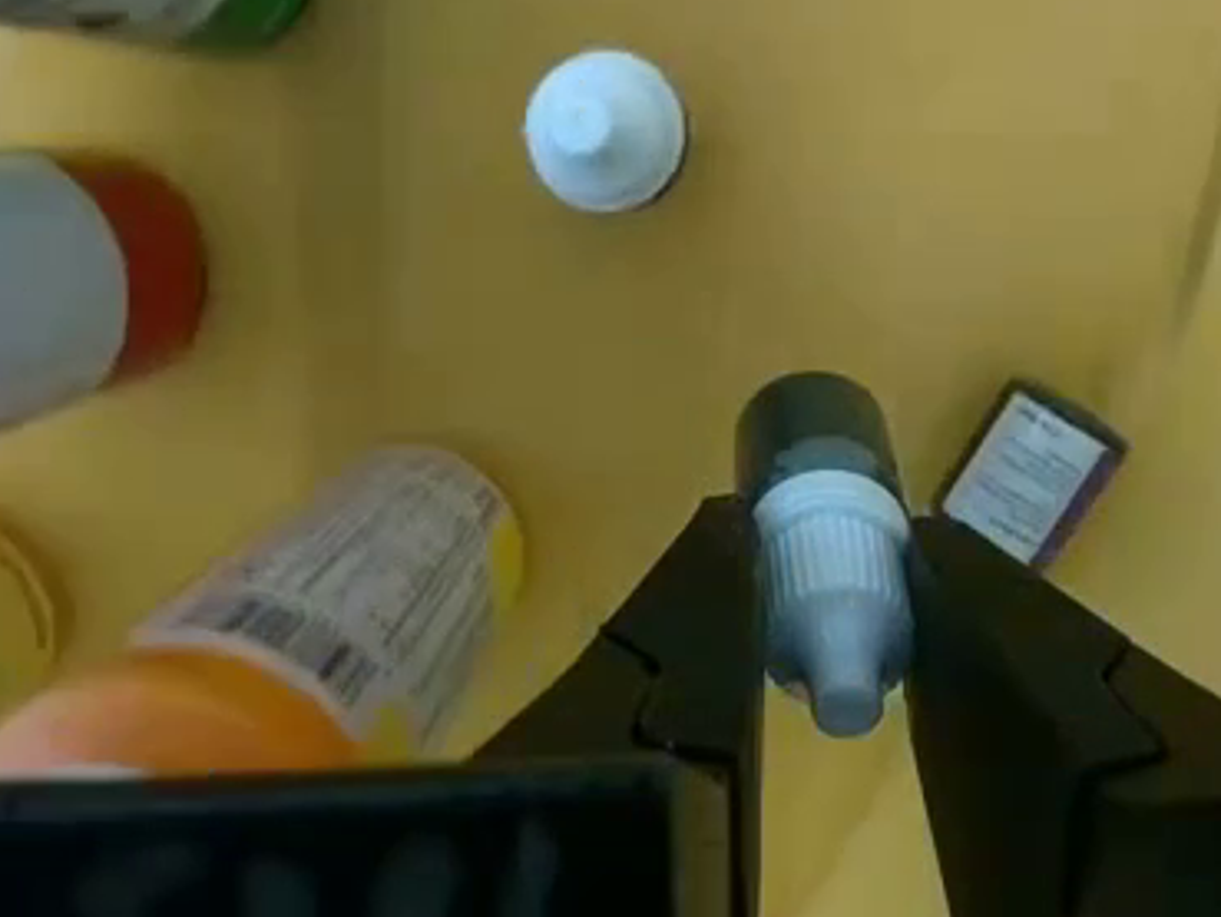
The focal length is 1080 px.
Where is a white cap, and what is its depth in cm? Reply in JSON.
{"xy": [600, 114], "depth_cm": 10.5}
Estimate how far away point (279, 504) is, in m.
0.165
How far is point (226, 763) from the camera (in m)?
0.086
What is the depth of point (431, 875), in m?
0.036
